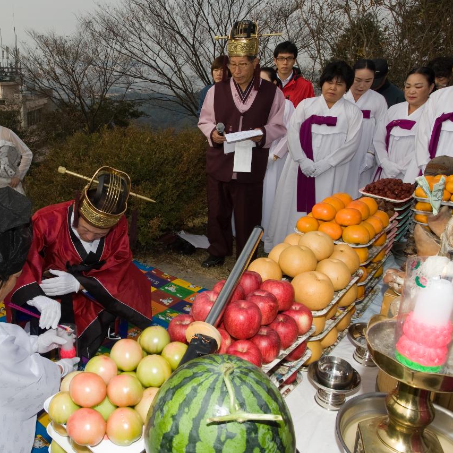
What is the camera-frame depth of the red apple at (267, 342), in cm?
160.8
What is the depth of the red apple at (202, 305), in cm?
174.4
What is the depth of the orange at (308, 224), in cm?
268.6
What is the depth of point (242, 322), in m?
1.609
